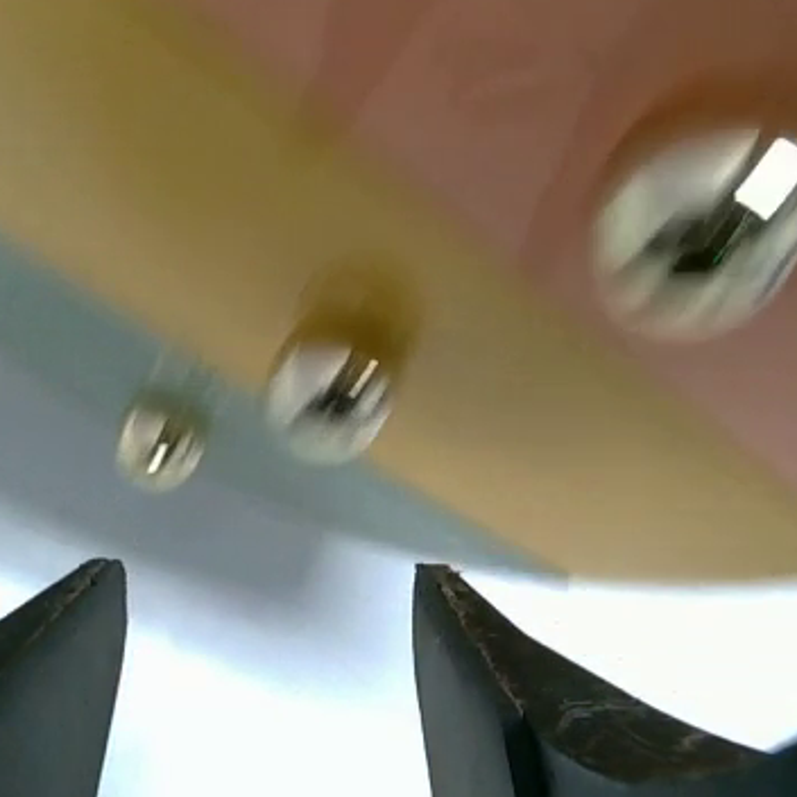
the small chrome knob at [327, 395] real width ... 2cm
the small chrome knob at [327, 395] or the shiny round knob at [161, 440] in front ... the small chrome knob
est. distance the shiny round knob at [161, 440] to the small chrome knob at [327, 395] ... 8cm
